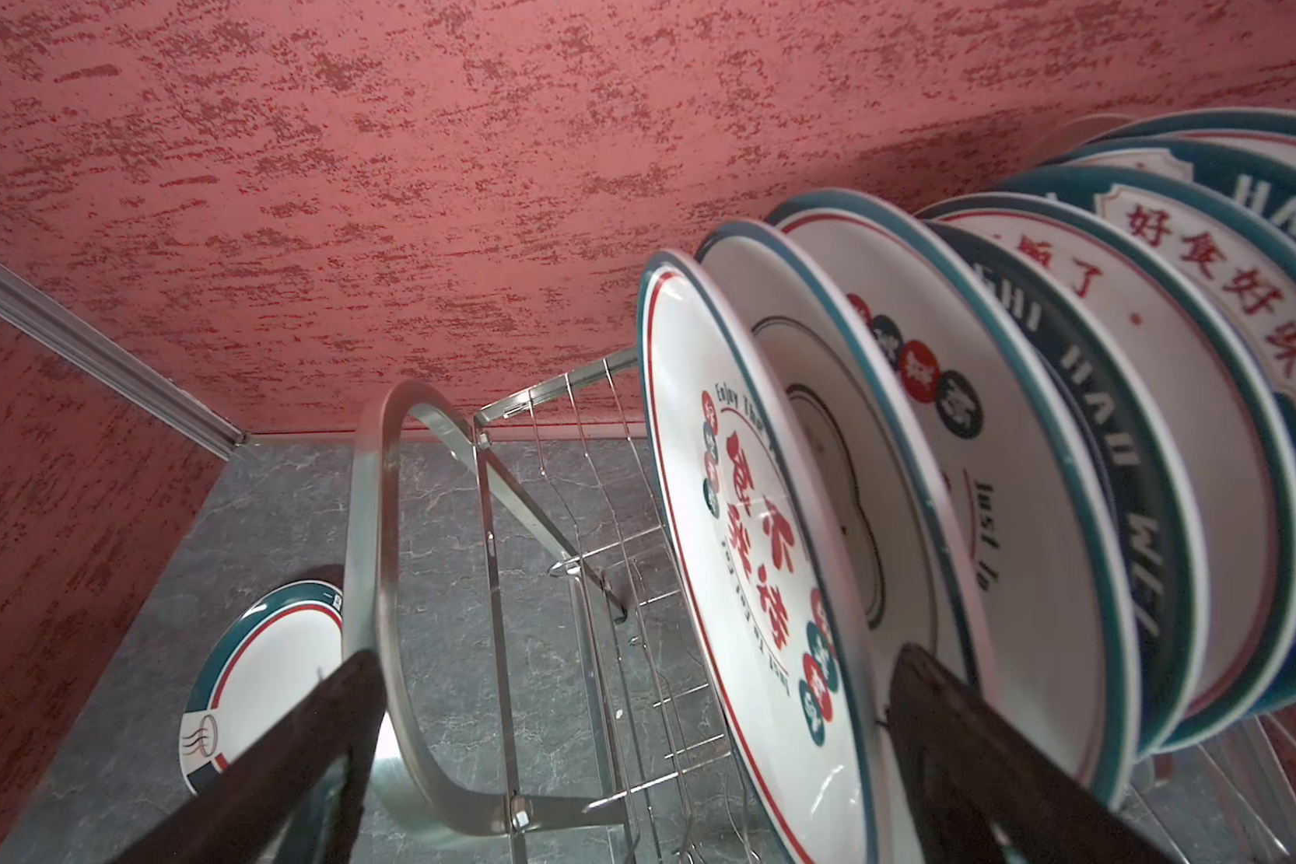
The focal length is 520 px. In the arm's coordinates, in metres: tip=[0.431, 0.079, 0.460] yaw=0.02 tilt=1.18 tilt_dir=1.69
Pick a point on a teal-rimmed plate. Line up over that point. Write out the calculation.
Teal-rimmed plate: at (1127, 438)
Spot straight below the gripper: (756, 825)
Error right in the image ≈ 0.115 m
Error up in the image ≈ 0.051 m
Image right, in the arm's axes = (cos(yaw), sin(yaw)) = (cos(0.02), sin(0.02)) = (1.000, 0.020)
Image up, in the arm's axes = (-sin(yaw), cos(yaw)) = (-0.020, 1.000)
Move = error right × image right + error up × image up = 0.115 × (1.000, 0.020) + 0.051 × (-0.020, 1.000) = (0.114, 0.053) m
New position = tip + move = (0.431, 0.079) + (0.114, 0.053) = (0.545, 0.132) m
Length of the move = √(0.114² + 0.053²) = 0.126 m
Lined up before moving (within 0.02 m)? 0.126 ≥ 0.02, so no
